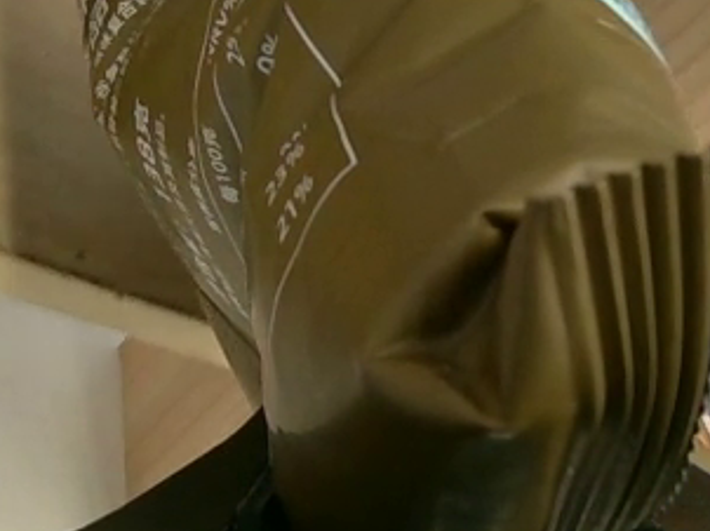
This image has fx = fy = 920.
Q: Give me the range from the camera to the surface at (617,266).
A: 66 mm
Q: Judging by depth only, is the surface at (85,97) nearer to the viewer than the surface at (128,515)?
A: no
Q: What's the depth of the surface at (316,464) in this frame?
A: 84 mm
